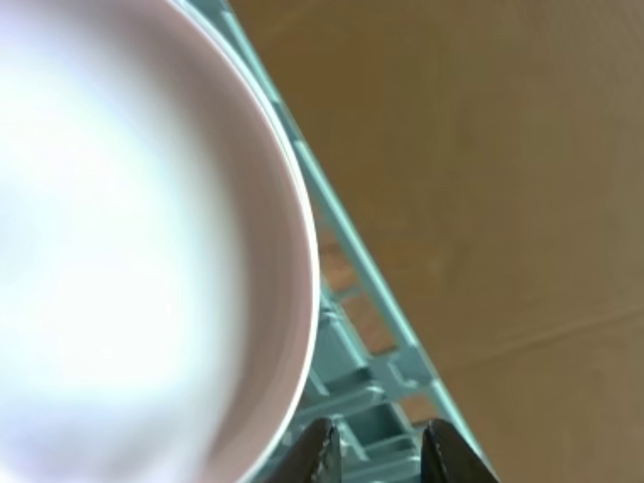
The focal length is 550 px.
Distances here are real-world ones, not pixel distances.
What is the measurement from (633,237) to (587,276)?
4.9 cm

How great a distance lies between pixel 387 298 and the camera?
0.36 m

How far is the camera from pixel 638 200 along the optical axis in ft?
1.35

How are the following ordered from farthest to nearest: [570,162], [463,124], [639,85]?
[463,124] → [570,162] → [639,85]

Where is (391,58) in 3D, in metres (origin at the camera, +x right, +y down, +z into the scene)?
(0.060, -0.156, 0.466)

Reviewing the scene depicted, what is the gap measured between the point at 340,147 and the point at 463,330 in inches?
8.18

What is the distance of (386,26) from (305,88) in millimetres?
94

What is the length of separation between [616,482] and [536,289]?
8.27 inches

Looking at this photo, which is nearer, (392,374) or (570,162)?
(392,374)

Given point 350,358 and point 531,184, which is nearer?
point 350,358

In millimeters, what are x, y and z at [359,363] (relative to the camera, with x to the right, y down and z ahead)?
(26, 85, 378)

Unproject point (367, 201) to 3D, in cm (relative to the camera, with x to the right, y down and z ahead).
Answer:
(4.4, -3.7, 51.4)

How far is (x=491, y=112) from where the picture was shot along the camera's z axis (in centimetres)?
44.3

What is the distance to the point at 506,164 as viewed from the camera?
450 mm

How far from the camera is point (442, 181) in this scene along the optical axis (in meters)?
0.48

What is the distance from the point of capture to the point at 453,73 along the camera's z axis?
44.7 centimetres

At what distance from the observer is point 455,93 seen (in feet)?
1.48

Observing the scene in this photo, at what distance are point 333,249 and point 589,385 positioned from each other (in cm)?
28.6

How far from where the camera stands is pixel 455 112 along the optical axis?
1.494 ft

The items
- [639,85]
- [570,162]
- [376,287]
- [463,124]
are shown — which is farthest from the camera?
[463,124]

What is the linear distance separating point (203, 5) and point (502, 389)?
0.41 m

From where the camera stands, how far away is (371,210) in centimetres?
51.6
